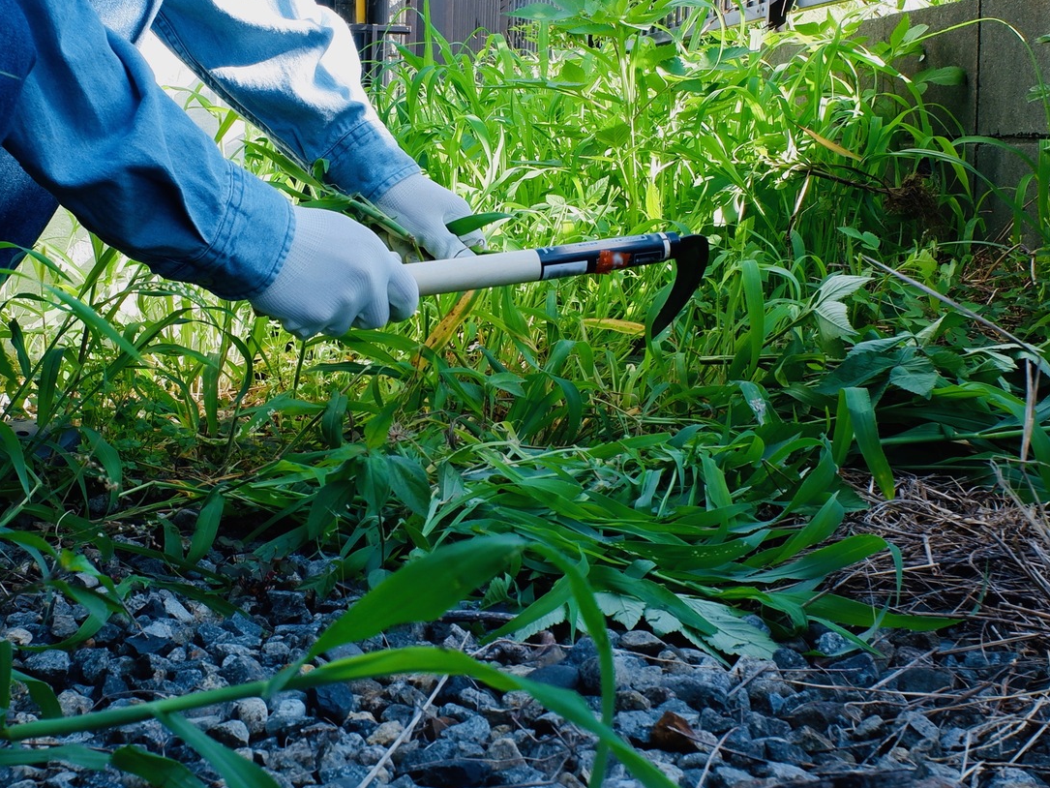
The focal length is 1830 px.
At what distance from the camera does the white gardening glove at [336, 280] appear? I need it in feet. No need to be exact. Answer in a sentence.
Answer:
The distance from the camera to the white gardening glove at [336, 280] is 5 feet.
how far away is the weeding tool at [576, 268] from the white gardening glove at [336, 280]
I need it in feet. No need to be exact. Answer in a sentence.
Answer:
Measured in 3D, the distance from the white gardening glove at [336, 280] to the weeding tool at [576, 268] is 1 foot.
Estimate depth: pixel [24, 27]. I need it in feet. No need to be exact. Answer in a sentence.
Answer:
Measured from the camera, pixel [24, 27] is 4 feet away.
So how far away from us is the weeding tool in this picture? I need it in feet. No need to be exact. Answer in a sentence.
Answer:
From the lens, the weeding tool is about 5 feet away.
